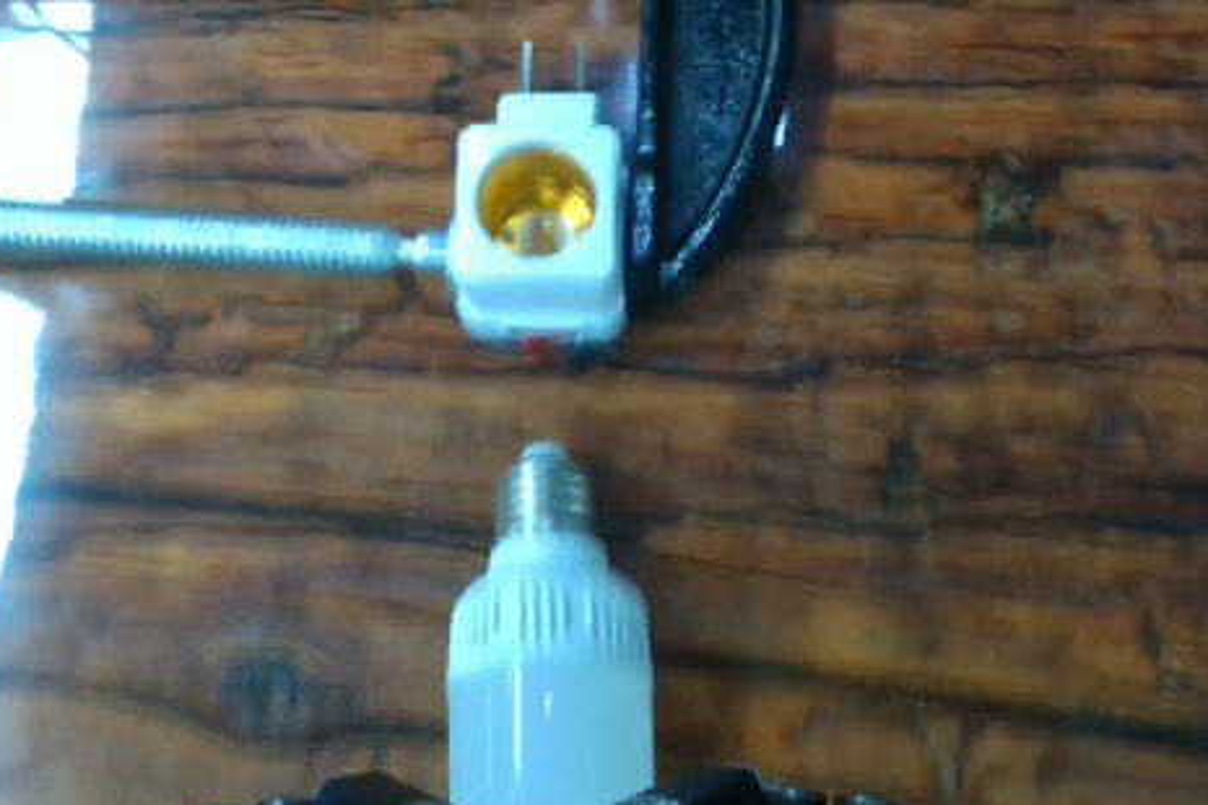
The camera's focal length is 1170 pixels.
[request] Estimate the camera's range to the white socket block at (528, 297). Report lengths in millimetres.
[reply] Approximately 285 mm.
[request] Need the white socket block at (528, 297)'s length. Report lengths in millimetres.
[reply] Approximately 66 mm.
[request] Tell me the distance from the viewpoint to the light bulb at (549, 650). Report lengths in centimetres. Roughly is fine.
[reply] Approximately 27 cm.
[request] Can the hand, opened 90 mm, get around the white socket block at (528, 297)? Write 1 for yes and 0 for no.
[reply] 1
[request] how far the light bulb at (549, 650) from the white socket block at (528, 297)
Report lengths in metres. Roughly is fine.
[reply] Approximately 0.09 m.
